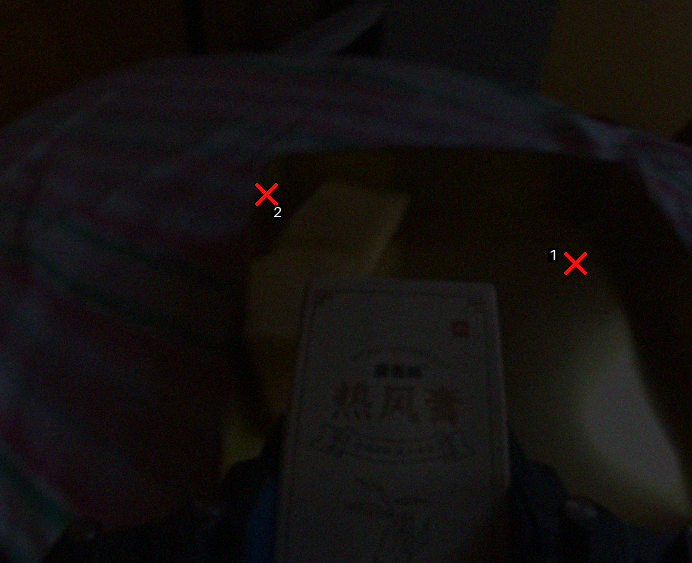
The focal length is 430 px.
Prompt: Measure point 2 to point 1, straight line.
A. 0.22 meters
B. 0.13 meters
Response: A

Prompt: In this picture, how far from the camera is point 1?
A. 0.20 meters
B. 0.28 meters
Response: B

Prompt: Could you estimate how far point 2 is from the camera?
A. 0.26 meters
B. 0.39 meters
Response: A

